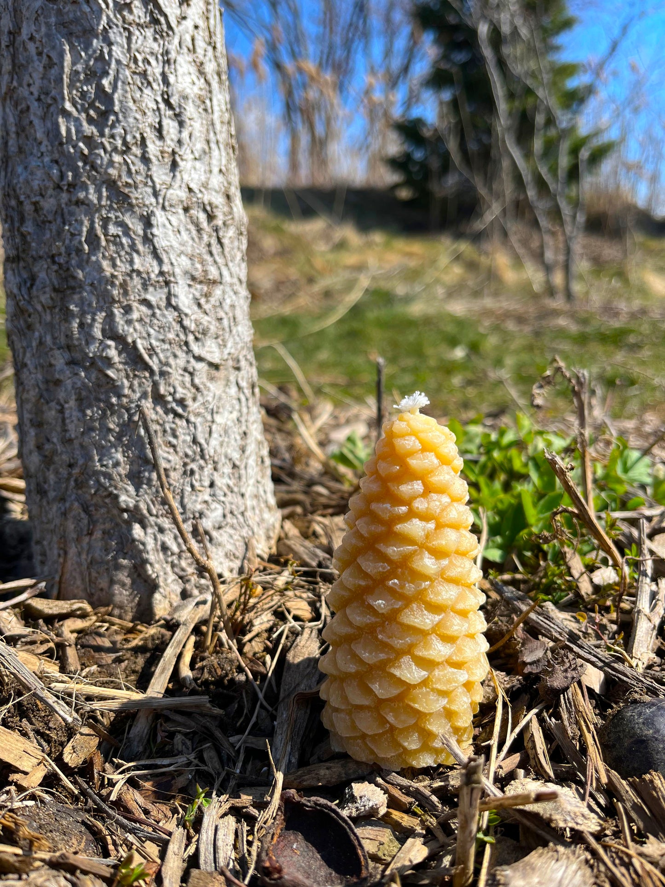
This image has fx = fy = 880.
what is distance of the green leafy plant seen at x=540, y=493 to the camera Close to 0.345 metres.
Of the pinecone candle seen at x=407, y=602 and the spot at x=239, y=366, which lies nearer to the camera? That's the pinecone candle seen at x=407, y=602.
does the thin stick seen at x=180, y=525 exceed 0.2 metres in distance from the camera yes
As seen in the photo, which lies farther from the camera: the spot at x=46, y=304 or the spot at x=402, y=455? The spot at x=46, y=304 is further away.
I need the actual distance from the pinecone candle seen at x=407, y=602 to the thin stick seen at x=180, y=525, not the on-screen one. About 0.075 metres apart.
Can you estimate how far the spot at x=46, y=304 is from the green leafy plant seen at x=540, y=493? It comes to 0.196 metres.
